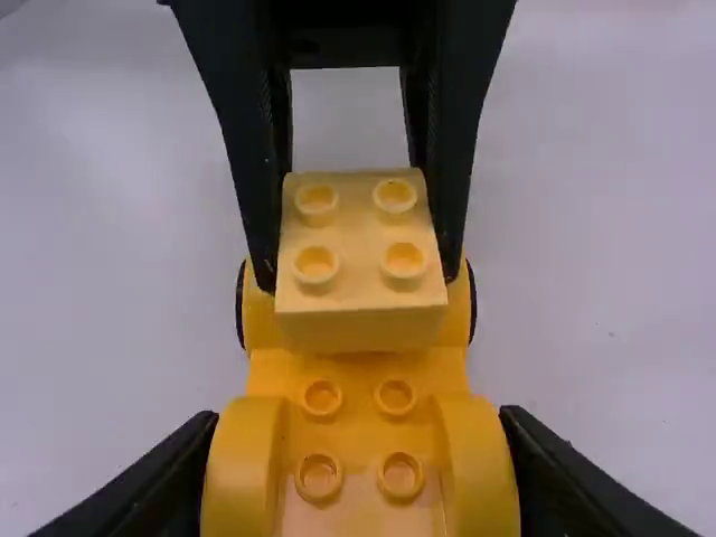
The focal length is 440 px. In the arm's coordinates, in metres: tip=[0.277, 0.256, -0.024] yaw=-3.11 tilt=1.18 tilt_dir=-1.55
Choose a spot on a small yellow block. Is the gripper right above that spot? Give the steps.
Small yellow block: pixel (359, 282)
Where the gripper would land: (362, 434)
Offset right in the image ≈ -0.001 m
Offset up in the image ≈ 0.020 m
Image right, in the arm's axes = (cos(yaw), sin(yaw)) = (cos(-3.11), sin(-3.11)) = (-1.000, -0.032)
Image up, in the arm's axes = (-sin(yaw), cos(yaw)) = (0.032, -1.000)
Move = offset right * image right + offset up * image up = -0.001 * (-1.000, -0.032) + 0.020 * (0.032, -1.000) = (0.002, -0.020) m
New position = tip + move = (0.277, 0.256) + (0.002, -0.020) = (0.279, 0.236) m
Length of the move = sqrt(0.002^2 + (-0.020)^2) = 0.02010 m
Lined up (within 0.02 m)? 0.02010 >= 0.02, so no
